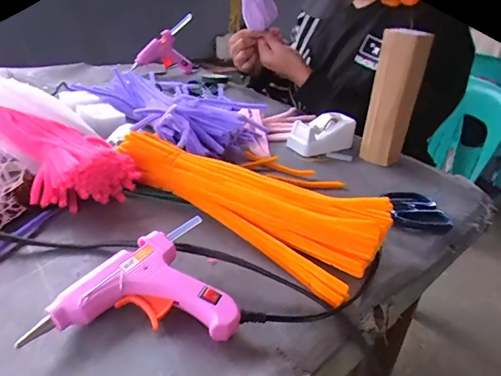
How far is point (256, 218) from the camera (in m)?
0.376
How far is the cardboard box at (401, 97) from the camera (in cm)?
55.8
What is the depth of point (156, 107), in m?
0.566
